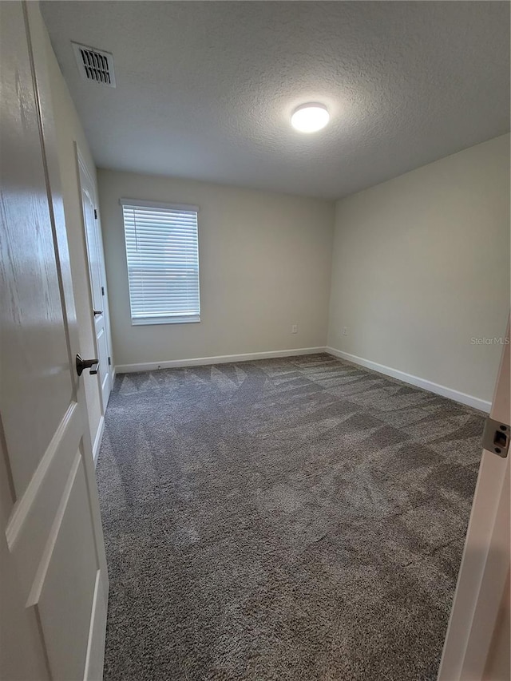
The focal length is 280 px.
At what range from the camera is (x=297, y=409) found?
2756mm

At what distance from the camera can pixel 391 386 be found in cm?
339

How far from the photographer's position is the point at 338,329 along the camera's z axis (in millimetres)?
4625

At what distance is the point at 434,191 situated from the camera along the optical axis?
9.86 feet

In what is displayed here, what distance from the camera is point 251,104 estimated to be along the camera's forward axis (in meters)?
2.02

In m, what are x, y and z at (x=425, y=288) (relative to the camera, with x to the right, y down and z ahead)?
(1.95, -0.60, 3.19)

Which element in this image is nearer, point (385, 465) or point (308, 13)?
point (308, 13)

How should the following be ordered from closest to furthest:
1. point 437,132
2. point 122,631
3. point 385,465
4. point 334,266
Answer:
point 122,631 < point 385,465 < point 437,132 < point 334,266

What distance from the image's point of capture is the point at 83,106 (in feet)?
6.77

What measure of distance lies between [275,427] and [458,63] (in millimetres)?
2713

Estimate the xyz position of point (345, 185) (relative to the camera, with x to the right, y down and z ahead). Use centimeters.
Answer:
(119, -206, 370)

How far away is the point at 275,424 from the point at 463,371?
6.83 ft

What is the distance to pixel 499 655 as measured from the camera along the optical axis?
54 centimetres

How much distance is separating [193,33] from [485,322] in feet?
10.5

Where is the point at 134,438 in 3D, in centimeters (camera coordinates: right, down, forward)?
(-97, 79, 224)

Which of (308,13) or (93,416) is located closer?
(308,13)

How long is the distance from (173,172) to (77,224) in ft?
6.07

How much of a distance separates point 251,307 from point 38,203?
3.65 meters

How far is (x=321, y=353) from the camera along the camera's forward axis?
4.86 meters

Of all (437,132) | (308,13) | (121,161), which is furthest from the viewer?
(121,161)

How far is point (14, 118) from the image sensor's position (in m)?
0.53

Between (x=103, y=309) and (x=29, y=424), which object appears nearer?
(x=29, y=424)

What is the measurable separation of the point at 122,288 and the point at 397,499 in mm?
3530
